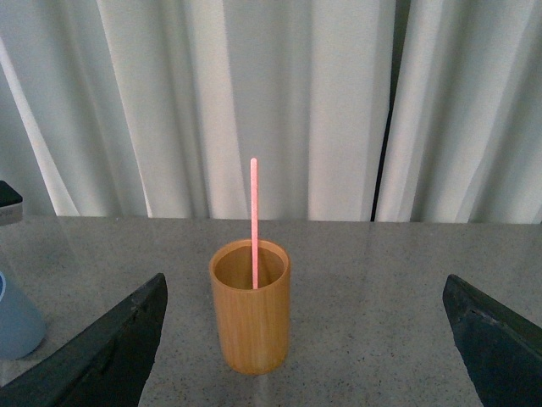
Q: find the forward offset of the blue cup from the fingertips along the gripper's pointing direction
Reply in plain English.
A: The blue cup lies ahead of the gripper tips, along the gripper axis, by 7.6 inches.
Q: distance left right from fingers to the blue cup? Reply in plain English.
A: The horizontal offset in the image from the tool tip to the blue cup is 11.7 inches to the left.
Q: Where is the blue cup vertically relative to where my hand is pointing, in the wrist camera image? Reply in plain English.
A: Measured in the wrist cam image, the blue cup's vertical distance from the end effector's aim line is 9.4 inches down.
